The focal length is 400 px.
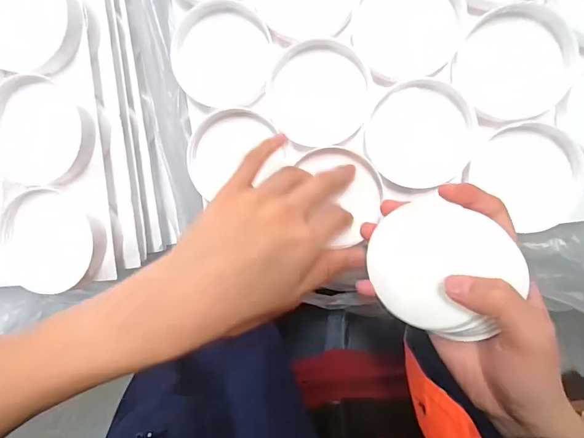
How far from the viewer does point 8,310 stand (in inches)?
16.09

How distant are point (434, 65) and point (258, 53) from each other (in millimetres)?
135

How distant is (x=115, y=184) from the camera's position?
321 mm

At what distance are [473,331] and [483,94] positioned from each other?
0.174m

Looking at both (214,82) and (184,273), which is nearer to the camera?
(184,273)

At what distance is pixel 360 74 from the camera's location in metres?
0.303

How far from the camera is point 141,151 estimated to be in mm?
354

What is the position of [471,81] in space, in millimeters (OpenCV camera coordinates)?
(133, -102, 300)

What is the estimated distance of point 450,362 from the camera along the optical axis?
0.265 metres

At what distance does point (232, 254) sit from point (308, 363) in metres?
0.193

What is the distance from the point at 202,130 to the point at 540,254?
0.287m

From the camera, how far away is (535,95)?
28.6cm

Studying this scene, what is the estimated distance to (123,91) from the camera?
1.086 feet

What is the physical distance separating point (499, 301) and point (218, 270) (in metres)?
0.148

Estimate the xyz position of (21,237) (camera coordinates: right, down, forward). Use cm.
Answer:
(-20.6, 1.4, 30.8)

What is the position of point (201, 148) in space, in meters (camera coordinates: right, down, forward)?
(-0.074, -0.058, 0.333)

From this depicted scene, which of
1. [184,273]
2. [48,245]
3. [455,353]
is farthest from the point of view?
[48,245]

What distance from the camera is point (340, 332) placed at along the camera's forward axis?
40.0 centimetres

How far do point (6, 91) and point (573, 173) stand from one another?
41.2 centimetres

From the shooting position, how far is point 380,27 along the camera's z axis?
0.311 metres

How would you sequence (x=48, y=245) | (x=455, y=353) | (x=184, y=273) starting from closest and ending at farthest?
(x=184, y=273)
(x=455, y=353)
(x=48, y=245)

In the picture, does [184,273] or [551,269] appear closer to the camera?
[184,273]

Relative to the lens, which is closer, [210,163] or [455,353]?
[455,353]
